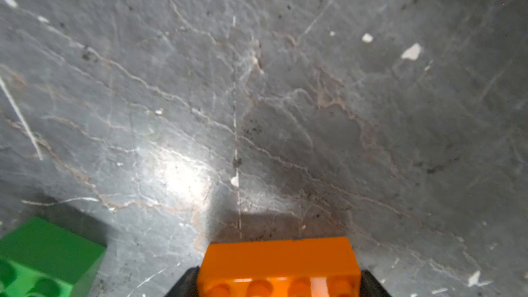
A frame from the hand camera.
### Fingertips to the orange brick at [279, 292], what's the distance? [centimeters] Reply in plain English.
From the end effector fingertips to the orange brick at [279, 292] it is 1.0 centimetres.

